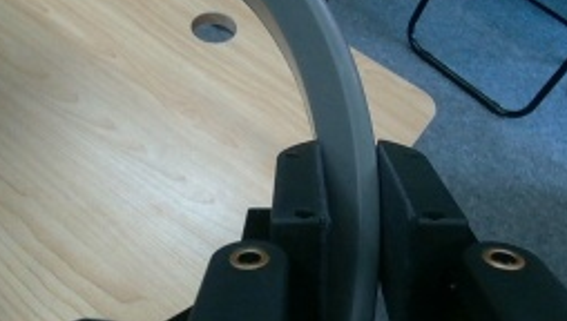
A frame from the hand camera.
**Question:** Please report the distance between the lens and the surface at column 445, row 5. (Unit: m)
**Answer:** 1.614

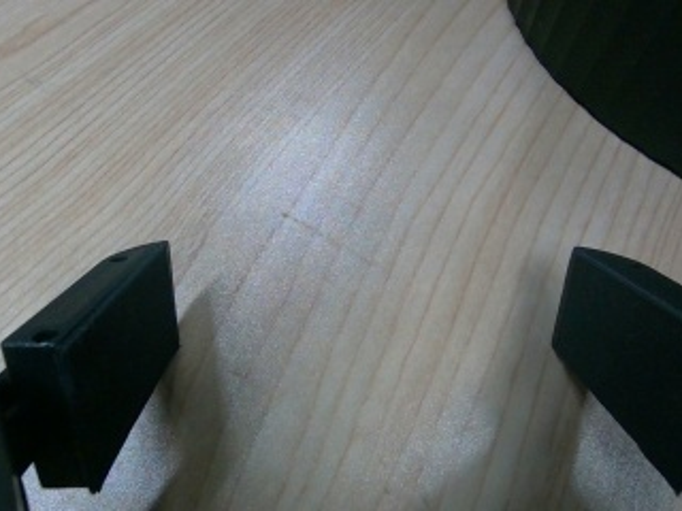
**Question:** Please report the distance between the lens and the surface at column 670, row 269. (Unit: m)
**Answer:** 0.113

